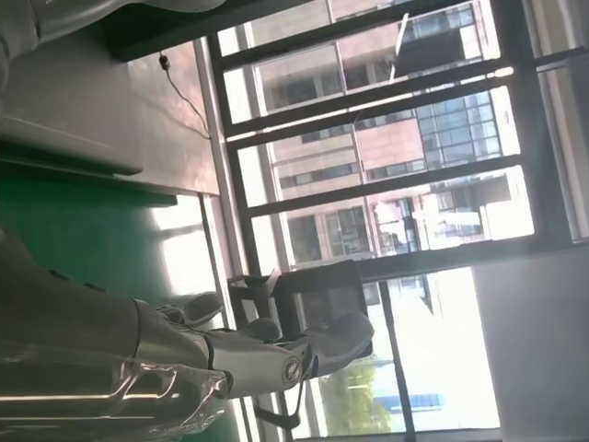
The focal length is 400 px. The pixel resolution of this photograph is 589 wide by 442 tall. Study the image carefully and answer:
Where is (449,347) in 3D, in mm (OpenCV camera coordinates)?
(1105, 909, 2902)

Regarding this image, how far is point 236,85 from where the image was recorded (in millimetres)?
3363

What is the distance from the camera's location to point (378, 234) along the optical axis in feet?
9.992

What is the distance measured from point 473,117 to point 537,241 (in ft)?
3.125

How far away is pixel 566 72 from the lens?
2727 mm

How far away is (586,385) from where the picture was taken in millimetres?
2688

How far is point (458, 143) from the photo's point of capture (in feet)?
9.545

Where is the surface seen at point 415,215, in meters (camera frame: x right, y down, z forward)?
(0.880, -0.043, 2.977)

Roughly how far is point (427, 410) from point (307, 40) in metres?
2.972

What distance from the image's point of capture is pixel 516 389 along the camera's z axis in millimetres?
2796

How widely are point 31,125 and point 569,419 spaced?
344.7 cm

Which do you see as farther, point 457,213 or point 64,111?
point 457,213

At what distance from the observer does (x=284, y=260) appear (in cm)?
324.5

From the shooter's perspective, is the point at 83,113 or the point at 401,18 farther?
the point at 401,18

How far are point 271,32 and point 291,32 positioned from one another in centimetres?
16.5

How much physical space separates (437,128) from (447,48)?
57.6cm

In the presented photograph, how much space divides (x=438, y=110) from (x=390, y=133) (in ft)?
1.179

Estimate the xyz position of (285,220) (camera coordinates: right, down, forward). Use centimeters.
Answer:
(-7.8, -0.3, 324.7)

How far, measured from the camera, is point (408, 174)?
9.837 feet

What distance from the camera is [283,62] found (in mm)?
3260

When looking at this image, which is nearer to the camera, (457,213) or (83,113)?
(83,113)
